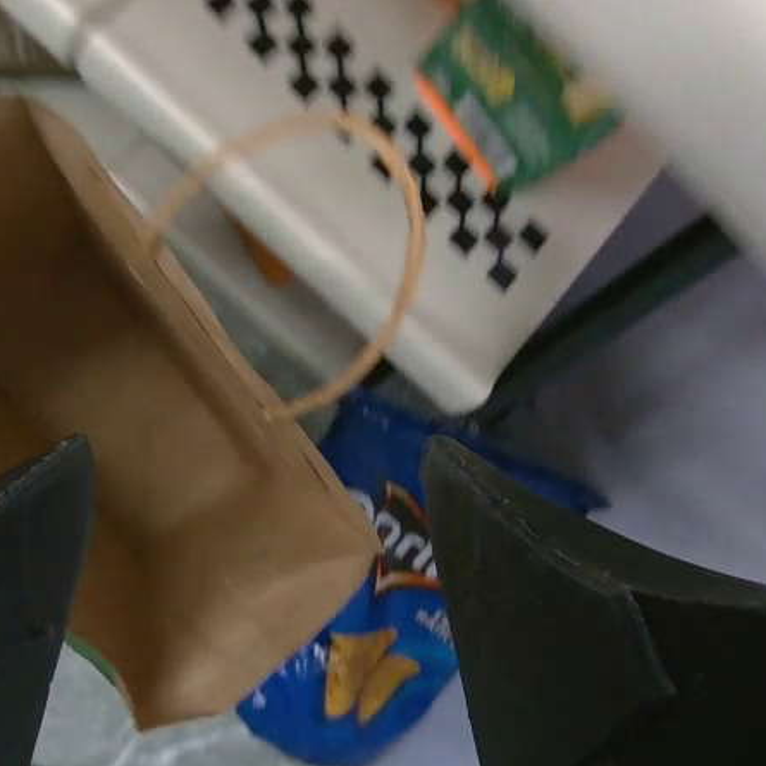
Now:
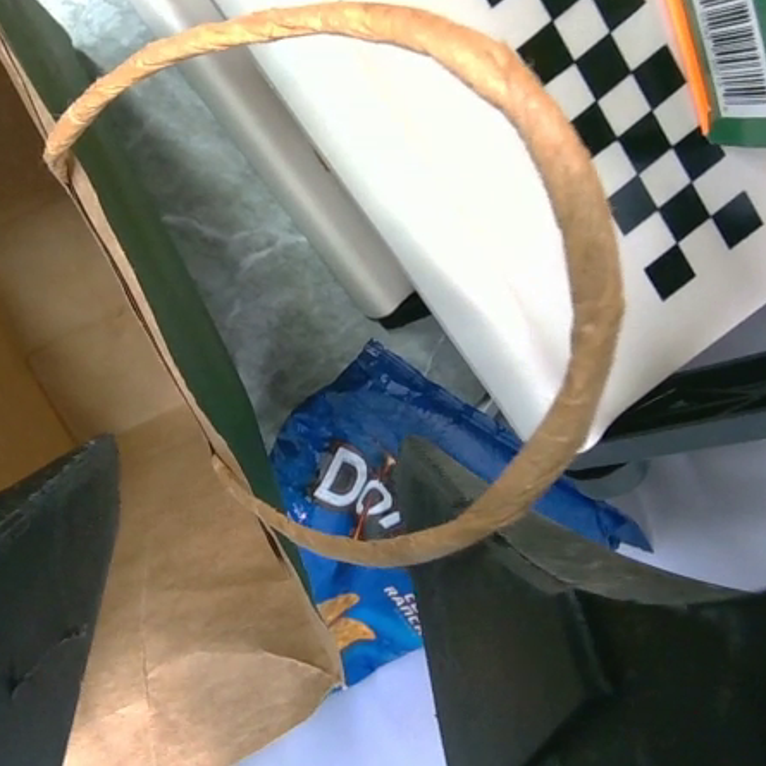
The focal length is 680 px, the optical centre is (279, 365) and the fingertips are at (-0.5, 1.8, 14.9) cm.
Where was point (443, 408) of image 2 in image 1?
[415, 426]
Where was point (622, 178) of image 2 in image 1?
[455, 223]
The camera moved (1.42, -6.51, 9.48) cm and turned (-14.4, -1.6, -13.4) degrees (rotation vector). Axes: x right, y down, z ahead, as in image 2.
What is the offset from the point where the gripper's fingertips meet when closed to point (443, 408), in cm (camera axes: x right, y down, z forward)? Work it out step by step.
Same point in image 1: (415, 426)
Lens distortion: small
Corrected for the turn = (415, 426) rotated by (14.4, 1.6, 13.4) degrees = (437, 288)
Shift in y = 288 - 408 = -120 px
Pixels from centre = 288 - 365 = -77 px
Depth = (focal length · move down - pixels from centre · move ahead) / shift = (680 · (-6.51) - (-77) · 9.48) / (-120) = (-4426.8 - (-729.96)) / (-120) = -3696.84 / (-120) = 30.8 cm
Right of the camera = (x - centre x) · depth / focal length = (443 - 279) · 30.8 / 680 = 7.4 cm
Down from the camera = (y - centre y) · depth / focal length = (408 - 365) · 30.8 / 680 = 1.9 cm
Offset = (right, down, depth) - fingertips = (7.4, 1.9, 30.8) - (-0.5, 1.8, 14.9) = (7.9, 0.1, 15.9) cm
Between the fingers? no
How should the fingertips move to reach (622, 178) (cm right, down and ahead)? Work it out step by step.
Same point in image 1: (455, 223)
Lens distortion: small
Corrected for the turn = (455, 223) rotated by (14.4, 1.6, 13.4) degrees = (543, 83)
Shift in y = 83 - 178 = -95 px
Pixels from centre = 83 - 365 = -282 px
Depth = (focal length · move down - pixels from centre · move ahead) / shift = (680 · (-6.51) - (-282) · 9.48) / (-95) = (-4426.8 - (-2673.36)) / (-95) = -1753.44 / (-95) = 18.5 cm
Right of the camera = (x - centre x) · depth / focal length = (622 - 279) · 18.5 / 680 = 9.3 cm
Down from the camera = (y - centre y) · depth / focal length = (178 - 365) · 18.5 / 680 = -5.1 cm
Offset = (right, down, depth) - fingertips = (9.3, -5.1, 18.5) - (-0.5, 1.8, 14.9) = (9.8, -6.9, 3.6) cm
Between the fingers? no
